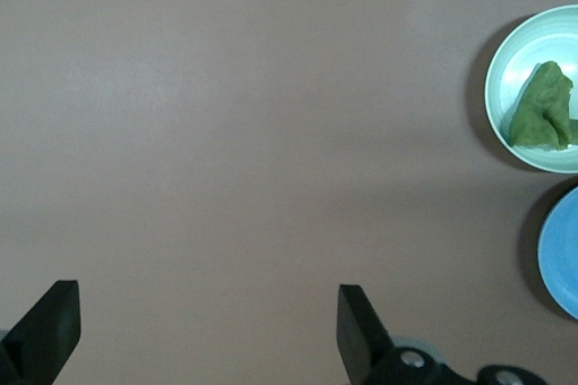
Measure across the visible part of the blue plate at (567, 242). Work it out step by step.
Actual span ≈ 14.6 cm
Edge pixels: (567, 194), (567, 311)
Span in pixels = 311 − 194 = 117 px
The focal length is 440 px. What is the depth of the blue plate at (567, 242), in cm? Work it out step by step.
Depth = focal length × actual span / span in pixels = 440 × 14.6 / 117 = 54.9 cm
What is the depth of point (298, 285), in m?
0.587
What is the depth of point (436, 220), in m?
0.565
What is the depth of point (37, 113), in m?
0.604
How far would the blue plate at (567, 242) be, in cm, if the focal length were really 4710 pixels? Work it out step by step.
Depth = focal length × actual span / span in pixels = 4710 × 14.6 / 117 = 587.7 cm
